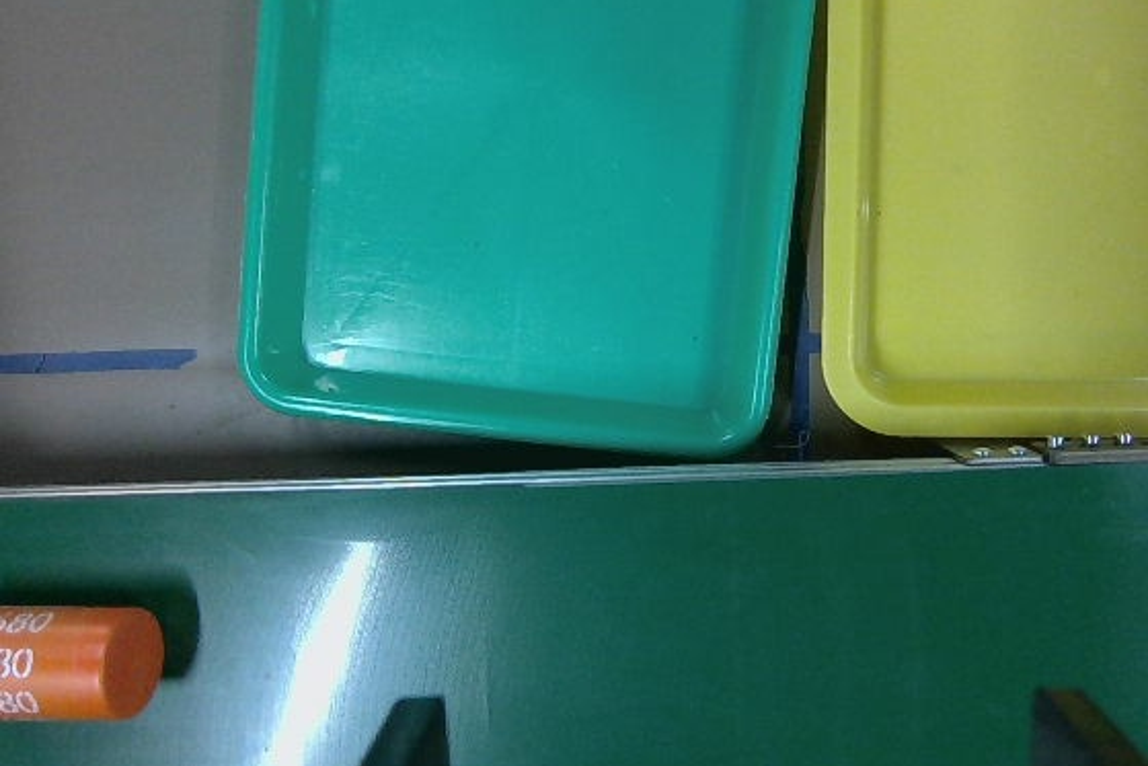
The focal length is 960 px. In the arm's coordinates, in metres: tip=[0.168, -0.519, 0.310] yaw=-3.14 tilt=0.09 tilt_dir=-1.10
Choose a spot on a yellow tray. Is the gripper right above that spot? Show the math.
Yellow tray: at (1070, 237)
Where the gripper would land: (716, 490)
Gap right in the picture ≈ 0.170 m
Gap up in the picture ≈ 0.109 m
Picture right, in the arm's axes = (cos(yaw), sin(yaw)) = (cos(-3.14), sin(-3.14)) = (-1.000, -0.002)
Picture up, in the arm's axes = (-sin(yaw), cos(yaw)) = (0.002, -1.000)
Move = gap right × picture right + gap up × picture up = 0.170 × (-1.000, -0.002) + 0.109 × (0.002, -1.000) = (-0.170, -0.109) m
Goal = tip + move = (0.168, -0.519) + (-0.170, -0.109) = (-0.002, -0.628) m
Distance to move = √((-0.170)² + (-0.109)²) = 0.202 m
Lined up (within 0.02 m)? 0.202 ≥ 0.02, so no
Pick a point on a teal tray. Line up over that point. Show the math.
Teal tray: at (530, 83)
Where the gripper would land: (716, 490)
Gap right in the picture ≈ -0.085 m
Gap up in the picture ≈ 0.188 m
Picture right, in the arm's axes = (cos(yaw), sin(yaw)) = (cos(-3.14), sin(-3.14)) = (-1.000, -0.002)
Picture up, in the arm's axes = (-sin(yaw), cos(yaw)) = (0.002, -1.000)
Move = gap right × picture right + gap up × picture up = -0.085 × (-1.000, -0.002) + 0.188 × (0.002, -1.000) = (0.085, -0.188) m
Goal = tip + move = (0.168, -0.519) + (0.085, -0.188) = (0.253, -0.707) m
Distance to move = √(0.085² + (-0.188)²) = 0.206 m
Lined up before moving (within 0.02 m)? 0.206 ≥ 0.02, so no
